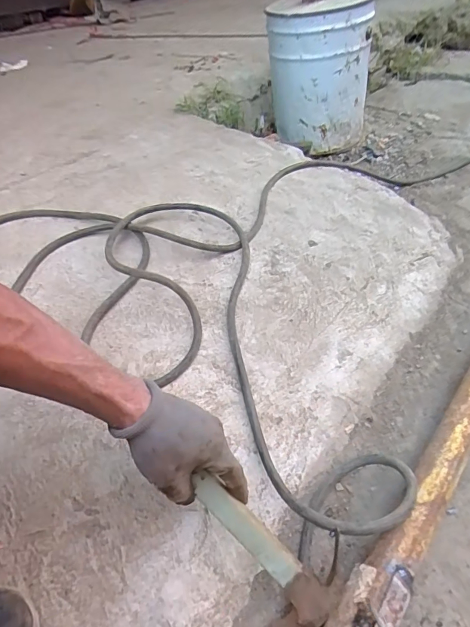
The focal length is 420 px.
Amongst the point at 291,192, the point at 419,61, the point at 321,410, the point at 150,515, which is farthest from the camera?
the point at 419,61

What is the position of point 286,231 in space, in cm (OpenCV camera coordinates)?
(10.4, -16.6, 84.8)

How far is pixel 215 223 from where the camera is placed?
0.83m

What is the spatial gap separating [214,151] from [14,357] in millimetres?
833

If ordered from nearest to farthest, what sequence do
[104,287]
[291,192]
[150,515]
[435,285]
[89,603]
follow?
[89,603] → [150,515] → [104,287] → [435,285] → [291,192]

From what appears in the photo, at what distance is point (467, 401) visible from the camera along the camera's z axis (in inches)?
21.93

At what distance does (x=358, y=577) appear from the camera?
422mm

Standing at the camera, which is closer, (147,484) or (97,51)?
(147,484)

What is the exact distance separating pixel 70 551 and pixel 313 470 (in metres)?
0.30

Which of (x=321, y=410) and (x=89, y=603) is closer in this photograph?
(x=89, y=603)

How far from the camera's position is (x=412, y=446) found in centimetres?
59.0

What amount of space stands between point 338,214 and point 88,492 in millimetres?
701

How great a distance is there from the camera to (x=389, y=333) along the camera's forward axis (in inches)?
28.01

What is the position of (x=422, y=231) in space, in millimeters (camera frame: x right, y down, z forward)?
(403, -176, 900)

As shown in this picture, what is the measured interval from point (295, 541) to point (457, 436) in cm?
23.8

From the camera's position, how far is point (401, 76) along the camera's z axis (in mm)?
2030

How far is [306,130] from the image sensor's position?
125.5 cm

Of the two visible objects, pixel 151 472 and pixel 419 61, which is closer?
pixel 151 472

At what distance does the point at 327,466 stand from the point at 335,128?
40.62 inches

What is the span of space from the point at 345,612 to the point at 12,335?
394 millimetres

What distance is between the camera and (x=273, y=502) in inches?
20.44

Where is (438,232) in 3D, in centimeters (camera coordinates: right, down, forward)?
(45.1, -18.0, 92.5)

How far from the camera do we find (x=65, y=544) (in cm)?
46.0
